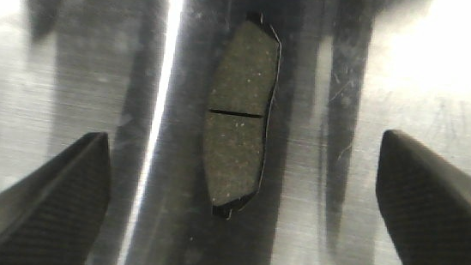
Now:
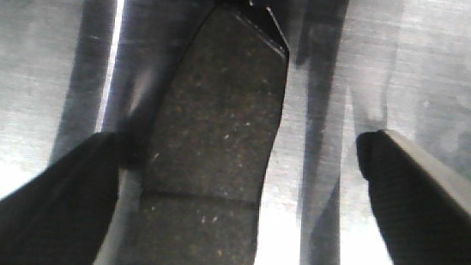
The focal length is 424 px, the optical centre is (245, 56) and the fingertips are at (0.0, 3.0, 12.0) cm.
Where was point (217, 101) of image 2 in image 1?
[244, 63]
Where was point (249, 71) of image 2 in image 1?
[260, 48]
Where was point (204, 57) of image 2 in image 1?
[238, 42]
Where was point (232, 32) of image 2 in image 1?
[252, 30]
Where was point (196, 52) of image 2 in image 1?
[234, 40]
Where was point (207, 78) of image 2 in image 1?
[240, 51]
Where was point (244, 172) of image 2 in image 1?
[257, 99]
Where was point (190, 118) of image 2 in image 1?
[231, 71]
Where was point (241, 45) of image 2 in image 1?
[256, 36]
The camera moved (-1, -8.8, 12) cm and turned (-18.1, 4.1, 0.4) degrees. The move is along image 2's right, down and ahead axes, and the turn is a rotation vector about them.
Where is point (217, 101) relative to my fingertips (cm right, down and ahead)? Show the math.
In image 1: (244, 63)
Lens distortion: small
With the camera's turn undone = (244, 63) rotated by (18.1, -4.1, -0.4) degrees = (212, -75)
Disparity in y = -75 - 101 = -176 px
Pixels from centre = -75 - 56 = -131 px
Depth = (focal length * move down - pixels from centre * move ahead) / disparity = (424 * (-8.8) - (-131) * 12) / (-176) = (-3731.2 - (-1572)) / (-176) = -2159.2 / (-176) = 12.3 cm
Right of the camera = (x - centre x) * depth / focal length = (217 - 245) * 12.3 / 424 = -0.8 cm
Down from the camera = (y - centre y) * depth / focal length = (101 - 56) * 12.3 / 424 = 1.3 cm
From the fingertips = (right, down, depth) - fingertips = (-0.8, 1.3, 12.3) - (0.0, 3.0, 12.0) = (-0.8, -1.7, 0.3) cm
Between the fingers? maybe
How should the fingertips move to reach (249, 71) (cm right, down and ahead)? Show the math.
In image 1: (260, 48)
Lens distortion: small
With the camera's turn undone = (260, 48) rotated by (18.1, -4.1, -0.4) degrees = (229, -92)
Disparity in y = -92 - 71 = -163 px
Pixels from centre = -92 - 56 = -148 px
Depth = (focal length * move down - pixels from centre * move ahead) / disparity = (424 * (-8.8) - (-148) * 12) / (-163) = (-3731.2 - (-1776)) / (-163) = -1955.2 / (-163) = 12.0 cm
Right of the camera = (x - centre x) * depth / focal length = (249 - 245) * 12.0 / 424 = 0.1 cm
Down from the camera = (y - centre y) * depth / focal length = (71 - 56) * 12.0 / 424 = 0.4 cm
From the fingertips = (right, down, depth) - fingertips = (0.1, 0.4, 12.0) - (0.0, 3.0, 12.0) = (0.1, -2.6, 0.0) cm
Between the fingers? no
